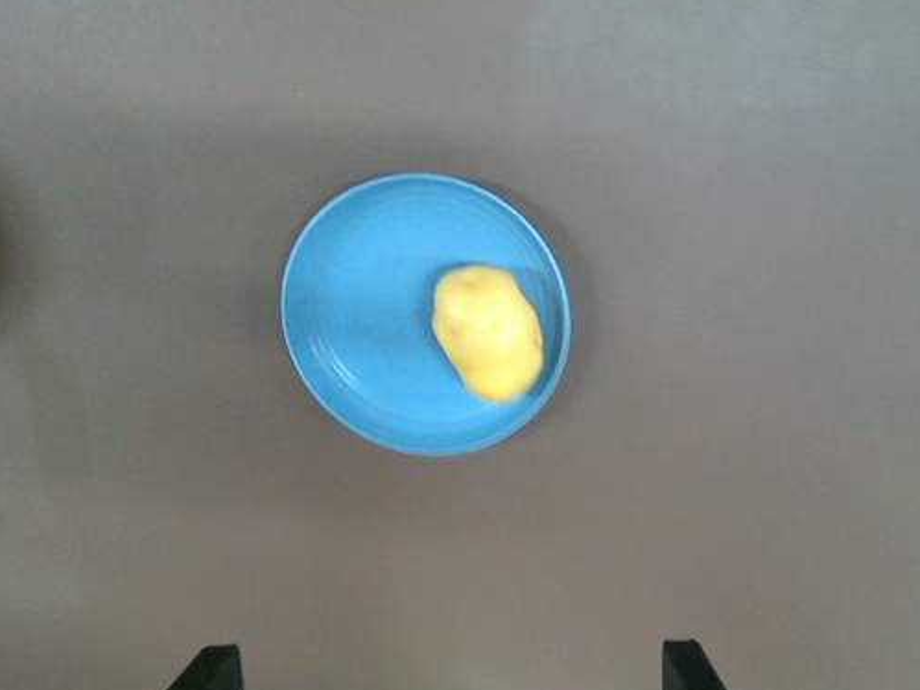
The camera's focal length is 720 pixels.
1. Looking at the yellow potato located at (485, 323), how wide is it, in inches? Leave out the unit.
2.5
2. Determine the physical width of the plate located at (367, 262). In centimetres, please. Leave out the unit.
20.0
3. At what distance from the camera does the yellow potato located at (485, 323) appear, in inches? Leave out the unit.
17.9
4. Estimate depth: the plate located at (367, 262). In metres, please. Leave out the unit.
0.492
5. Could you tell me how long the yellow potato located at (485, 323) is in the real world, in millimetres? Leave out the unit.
91
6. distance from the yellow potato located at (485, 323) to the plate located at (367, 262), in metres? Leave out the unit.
0.101
